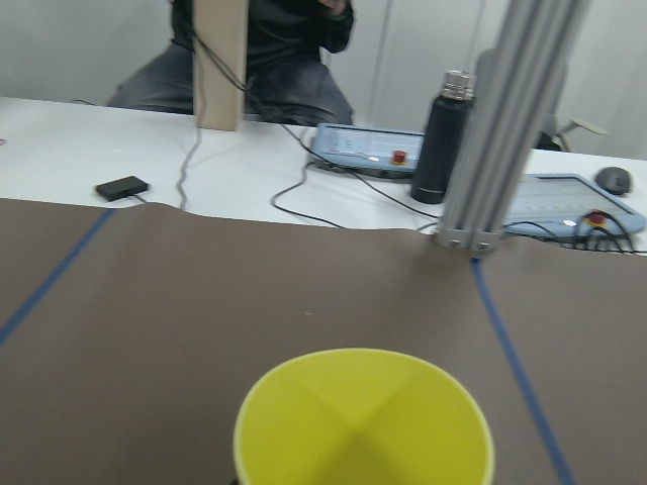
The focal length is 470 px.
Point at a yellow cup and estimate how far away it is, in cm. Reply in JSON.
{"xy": [345, 416], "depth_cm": 16.5}
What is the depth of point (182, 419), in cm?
30.4
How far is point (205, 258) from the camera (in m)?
0.459
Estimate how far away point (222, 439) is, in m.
0.295
